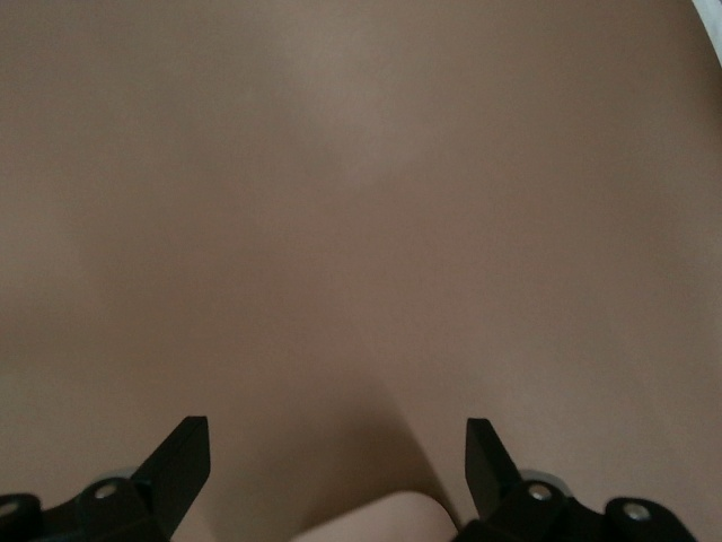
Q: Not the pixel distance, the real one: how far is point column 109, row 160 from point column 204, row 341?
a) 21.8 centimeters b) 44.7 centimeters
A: a)
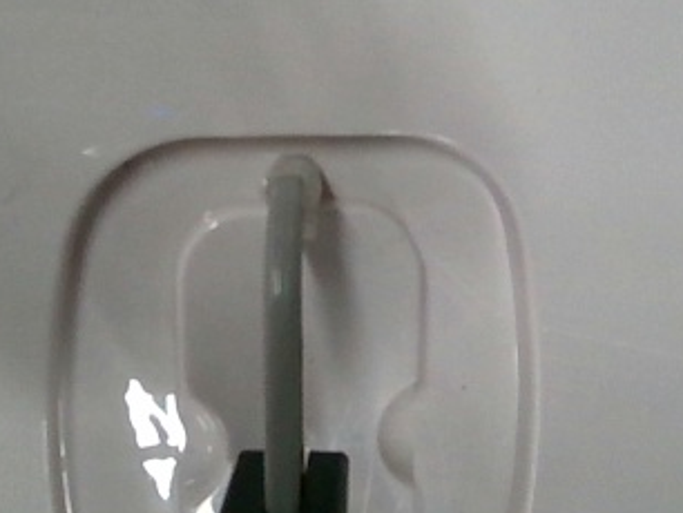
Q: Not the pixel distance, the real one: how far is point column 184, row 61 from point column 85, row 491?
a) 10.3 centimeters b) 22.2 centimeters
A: a)
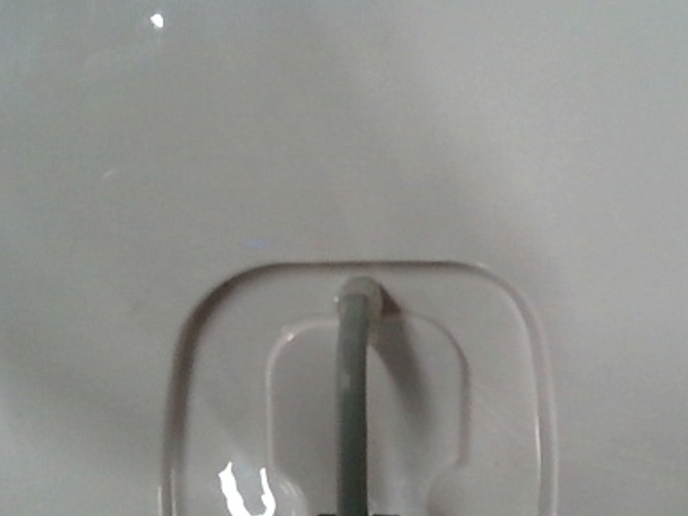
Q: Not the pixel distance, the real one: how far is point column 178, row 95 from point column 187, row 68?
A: 0.8 centimeters
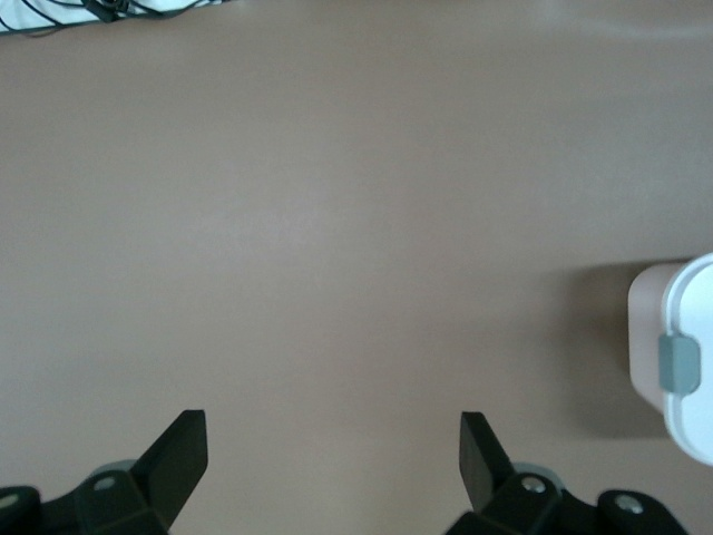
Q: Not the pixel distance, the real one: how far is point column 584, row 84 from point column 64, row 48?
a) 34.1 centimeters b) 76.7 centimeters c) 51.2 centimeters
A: b)
